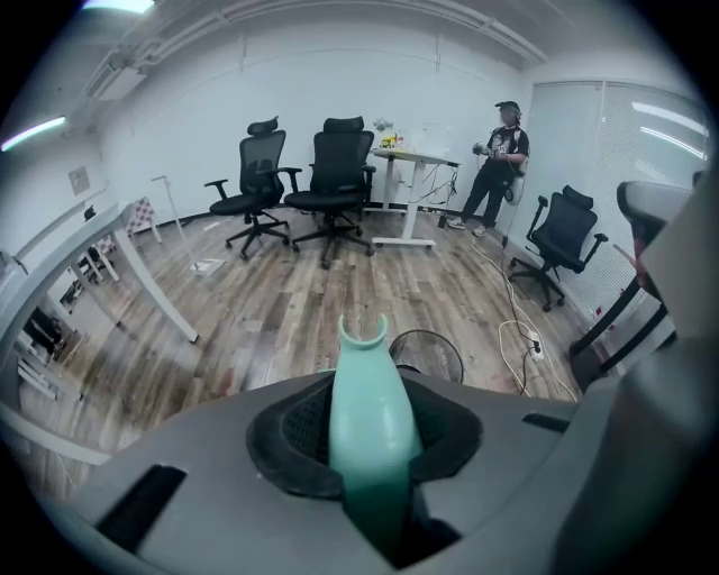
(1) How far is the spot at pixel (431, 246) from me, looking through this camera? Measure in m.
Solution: Approx. 1.537m
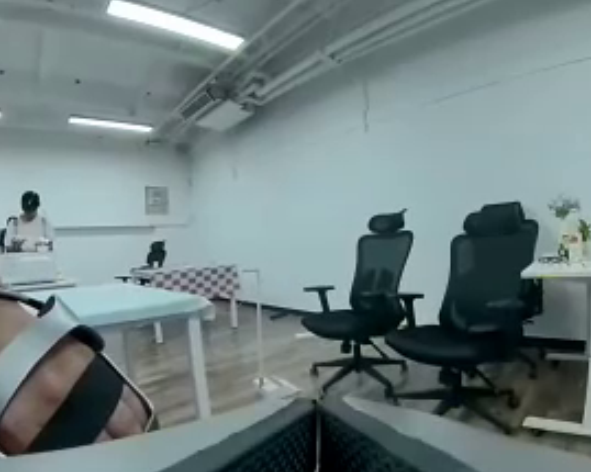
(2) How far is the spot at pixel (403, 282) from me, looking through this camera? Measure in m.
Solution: Approx. 3.033m
